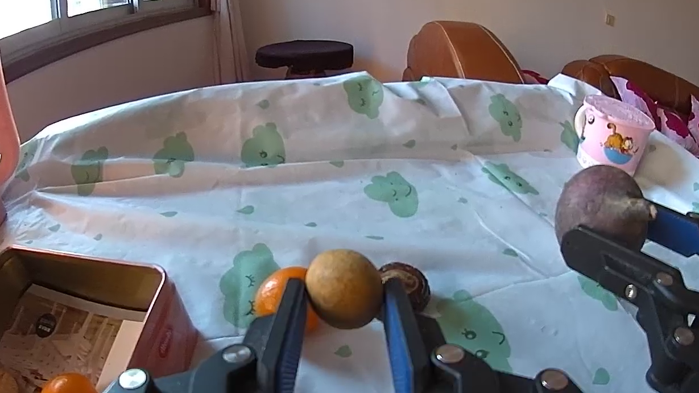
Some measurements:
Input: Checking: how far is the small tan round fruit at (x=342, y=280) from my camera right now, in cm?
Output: 10.6 cm
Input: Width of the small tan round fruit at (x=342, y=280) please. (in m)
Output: 0.024 m
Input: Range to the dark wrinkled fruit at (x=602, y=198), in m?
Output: 0.109 m
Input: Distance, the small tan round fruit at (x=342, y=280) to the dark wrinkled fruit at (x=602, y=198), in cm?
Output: 10.5 cm
